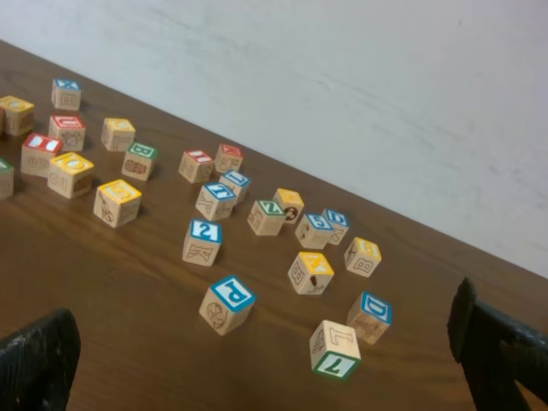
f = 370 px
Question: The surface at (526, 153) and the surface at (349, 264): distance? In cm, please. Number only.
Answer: 35.0

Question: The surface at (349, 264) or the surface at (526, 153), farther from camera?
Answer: surface at (526, 153)

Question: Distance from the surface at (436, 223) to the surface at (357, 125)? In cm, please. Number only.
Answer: 22.2

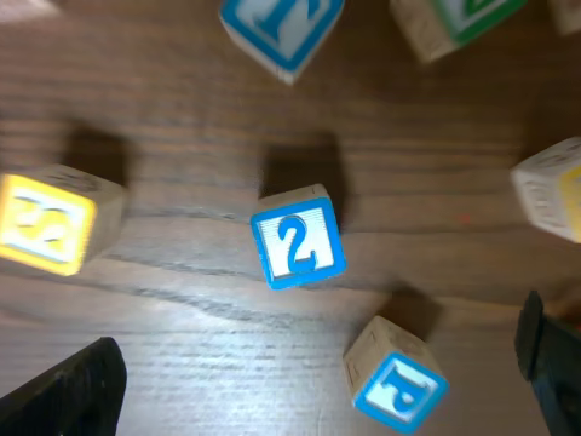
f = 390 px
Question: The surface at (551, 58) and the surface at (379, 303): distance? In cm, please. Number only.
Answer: 12.9

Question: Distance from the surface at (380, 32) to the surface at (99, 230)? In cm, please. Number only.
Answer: 13.5

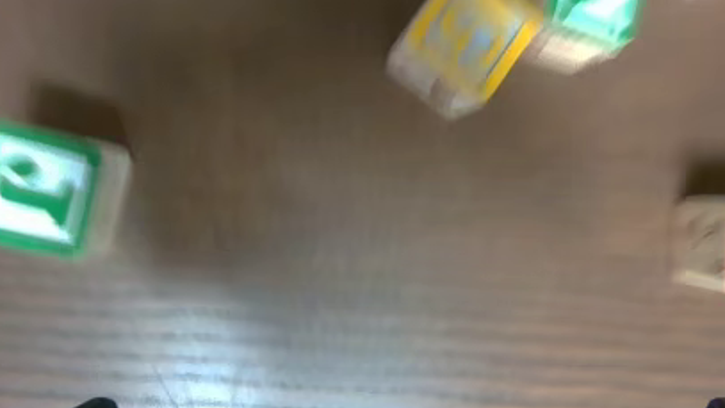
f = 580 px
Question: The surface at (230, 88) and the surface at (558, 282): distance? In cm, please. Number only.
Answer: 13.2

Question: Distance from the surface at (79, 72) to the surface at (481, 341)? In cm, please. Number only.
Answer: 15.7

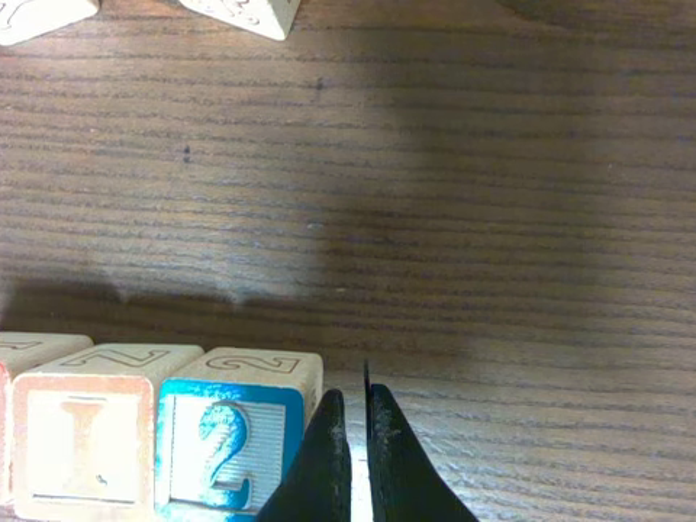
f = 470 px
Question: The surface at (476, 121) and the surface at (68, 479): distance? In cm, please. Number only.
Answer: 12.1

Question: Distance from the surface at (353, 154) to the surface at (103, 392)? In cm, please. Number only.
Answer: 7.8

